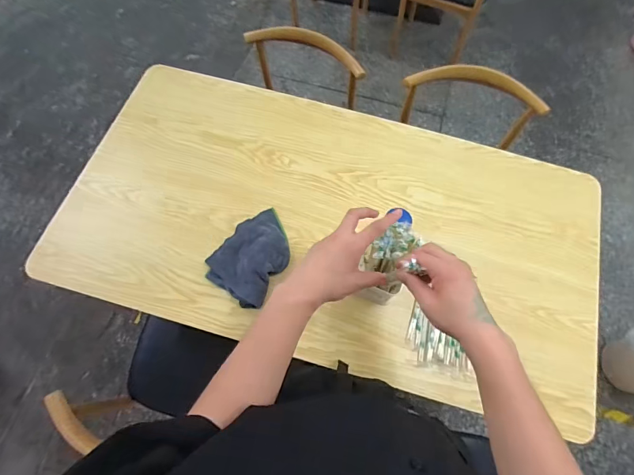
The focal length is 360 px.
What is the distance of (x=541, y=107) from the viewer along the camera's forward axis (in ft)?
3.090

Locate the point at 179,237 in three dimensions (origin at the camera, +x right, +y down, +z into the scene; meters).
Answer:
(-0.291, -0.002, 0.812)

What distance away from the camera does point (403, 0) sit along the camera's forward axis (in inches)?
57.99

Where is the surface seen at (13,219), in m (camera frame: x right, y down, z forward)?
(-1.206, -0.077, 1.570)

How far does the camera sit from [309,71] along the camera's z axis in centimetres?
167.5

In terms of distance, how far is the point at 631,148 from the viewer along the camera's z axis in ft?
4.978

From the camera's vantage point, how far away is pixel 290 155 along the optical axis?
0.864 metres

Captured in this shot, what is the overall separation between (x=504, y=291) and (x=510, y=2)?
1745mm

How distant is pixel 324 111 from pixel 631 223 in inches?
57.35

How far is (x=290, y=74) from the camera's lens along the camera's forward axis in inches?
68.24

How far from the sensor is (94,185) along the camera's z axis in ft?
2.832

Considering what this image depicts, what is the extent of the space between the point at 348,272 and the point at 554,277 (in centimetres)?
53.1

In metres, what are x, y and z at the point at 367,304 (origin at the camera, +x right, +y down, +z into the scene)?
(0.104, 0.134, 0.731)

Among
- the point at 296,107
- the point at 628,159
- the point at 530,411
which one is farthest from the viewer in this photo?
the point at 628,159

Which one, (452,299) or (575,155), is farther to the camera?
(575,155)

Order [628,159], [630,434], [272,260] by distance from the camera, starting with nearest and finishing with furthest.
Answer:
[272,260], [630,434], [628,159]

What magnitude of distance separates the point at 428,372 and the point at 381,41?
66.73 inches

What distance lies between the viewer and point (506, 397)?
0.379 meters

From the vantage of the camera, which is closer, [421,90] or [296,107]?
[296,107]

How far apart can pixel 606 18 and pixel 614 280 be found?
142.9cm

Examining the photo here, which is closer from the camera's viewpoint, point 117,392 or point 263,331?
point 263,331

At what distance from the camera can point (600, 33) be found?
1.799 metres

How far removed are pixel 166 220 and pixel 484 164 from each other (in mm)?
729
